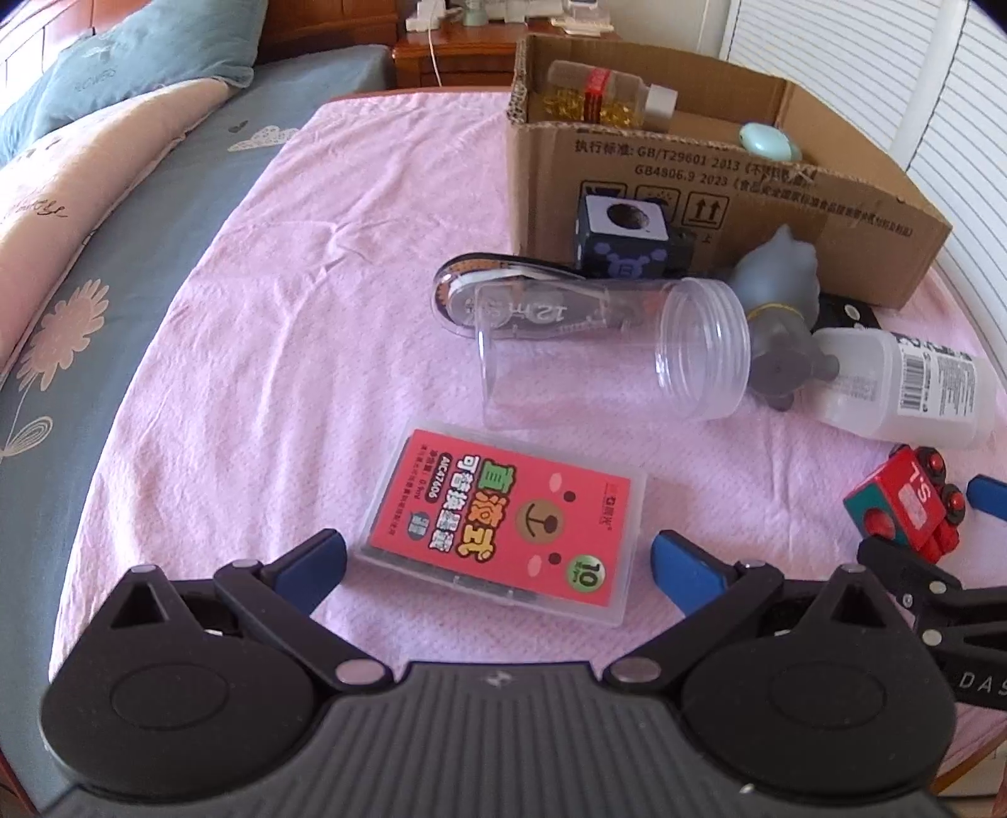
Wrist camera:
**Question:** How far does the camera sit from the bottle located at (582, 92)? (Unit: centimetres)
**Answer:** Close to 25.7 centimetres.

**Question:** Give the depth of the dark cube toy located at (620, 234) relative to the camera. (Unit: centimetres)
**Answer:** 16.1 centimetres or so.

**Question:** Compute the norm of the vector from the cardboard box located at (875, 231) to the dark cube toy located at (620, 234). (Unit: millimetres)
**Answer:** Roughly 148 millimetres.

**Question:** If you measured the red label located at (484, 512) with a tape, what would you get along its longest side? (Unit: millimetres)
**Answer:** Probably 77 millimetres.

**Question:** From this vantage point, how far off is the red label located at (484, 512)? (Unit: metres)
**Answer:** I'd estimate 0.147 metres.

